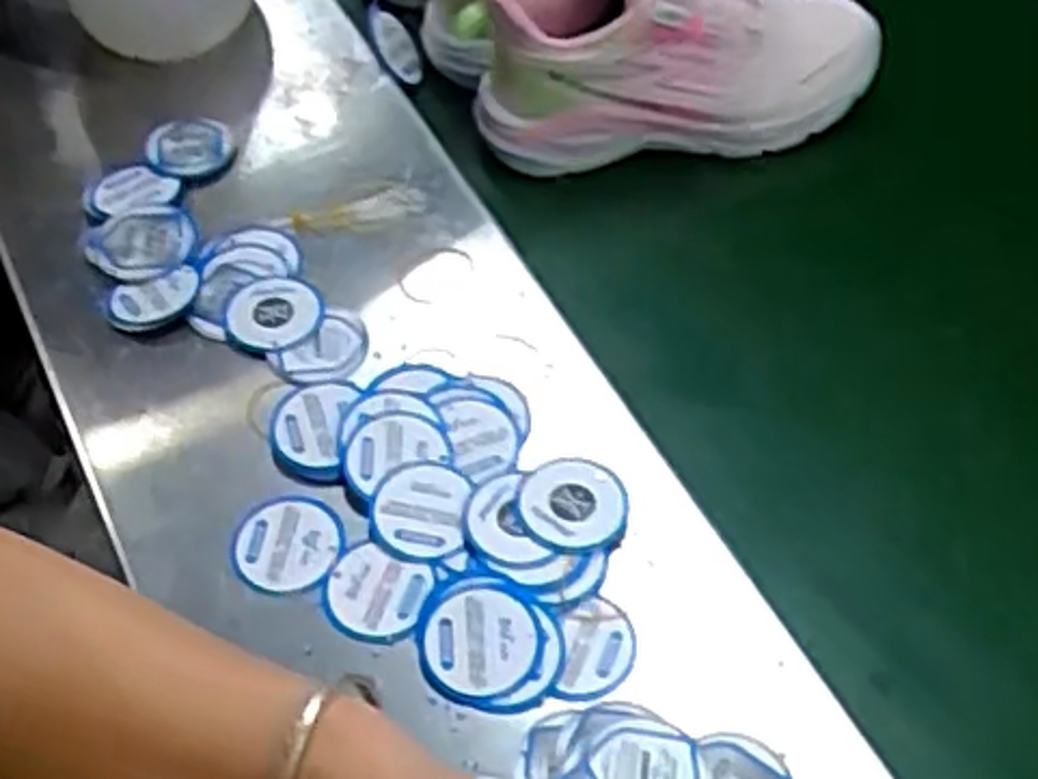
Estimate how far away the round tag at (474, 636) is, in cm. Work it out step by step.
Endpoints: (482, 580), (482, 708)
Real span ≈ 5.2 cm
Span in the image = 708 - 580 = 128 px
Focal length ≈ 1230 px
Depth = focal length · real span / span in the image = 1230 · 5.2 / 128 = 50.0 cm
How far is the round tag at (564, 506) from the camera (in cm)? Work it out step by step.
Endpoints: (515, 506), (628, 506)
Real span ≈ 4.9 cm
Span in the image = 628 - 515 = 113 px
Depth = focal length · real span / span in the image = 1230 · 4.9 / 113 = 53.3 cm
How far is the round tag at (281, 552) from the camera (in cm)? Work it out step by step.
Endpoints: (232, 545), (344, 545)
Real span ≈ 4.9 cm
Span in the image = 344 - 232 = 112 px
Depth = focal length · real span / span in the image = 1230 · 4.9 / 112 = 53.8 cm
